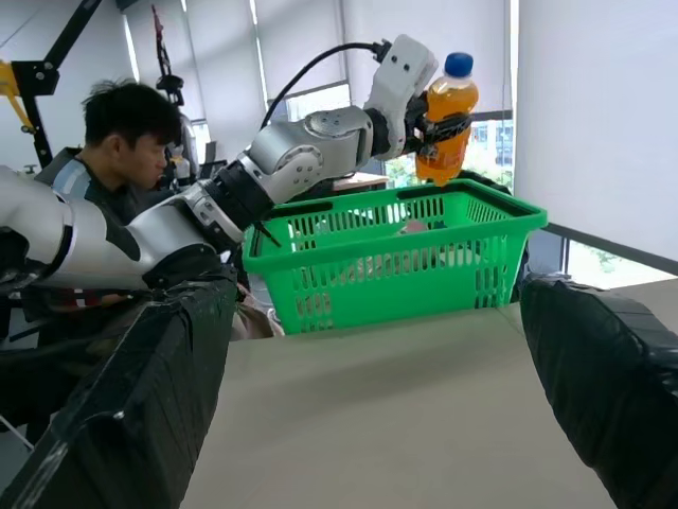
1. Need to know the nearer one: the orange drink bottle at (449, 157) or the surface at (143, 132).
The orange drink bottle at (449, 157)
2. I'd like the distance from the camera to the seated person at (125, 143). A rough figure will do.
92 cm
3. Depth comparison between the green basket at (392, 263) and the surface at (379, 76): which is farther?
The green basket at (392, 263)
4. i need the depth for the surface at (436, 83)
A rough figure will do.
43 cm
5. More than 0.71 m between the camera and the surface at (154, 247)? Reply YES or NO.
NO
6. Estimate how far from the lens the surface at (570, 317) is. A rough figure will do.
8 cm
